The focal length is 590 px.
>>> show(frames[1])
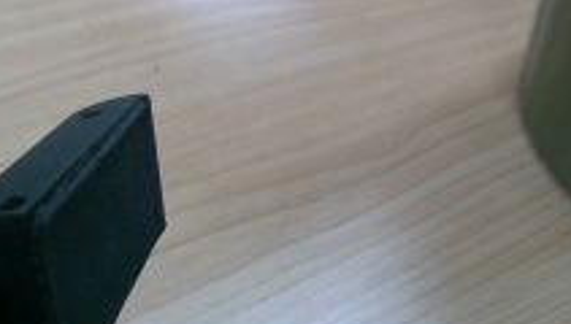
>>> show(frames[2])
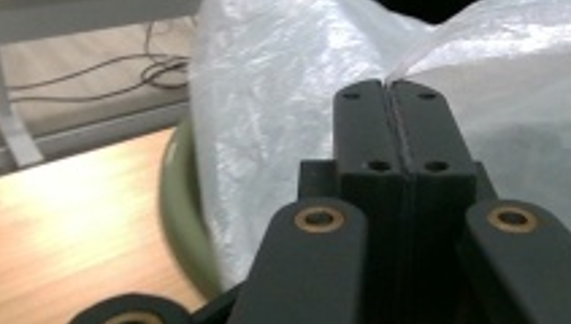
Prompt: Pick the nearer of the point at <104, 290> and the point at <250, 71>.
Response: It's the point at <250, 71>.

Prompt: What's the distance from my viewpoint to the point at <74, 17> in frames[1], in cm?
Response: Its depth is about 30.1 centimetres.

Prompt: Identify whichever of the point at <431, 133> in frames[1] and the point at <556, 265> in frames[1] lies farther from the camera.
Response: The point at <431, 133> in frames[1] is the more distant one.

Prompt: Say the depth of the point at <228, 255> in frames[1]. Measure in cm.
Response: That's 21.7 centimetres.

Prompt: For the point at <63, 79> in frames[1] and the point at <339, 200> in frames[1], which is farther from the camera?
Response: It's the point at <63, 79> in frames[1].

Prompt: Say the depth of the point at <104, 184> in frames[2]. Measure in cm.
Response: The camera is 54.8 centimetres from the point at <104, 184> in frames[2].

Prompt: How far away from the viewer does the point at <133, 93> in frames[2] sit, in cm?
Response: It's 214.1 centimetres away.

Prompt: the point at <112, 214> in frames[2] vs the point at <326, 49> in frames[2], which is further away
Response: The point at <112, 214> in frames[2] is further away.

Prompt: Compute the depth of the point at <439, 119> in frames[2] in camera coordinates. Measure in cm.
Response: It's 10.1 centimetres away.

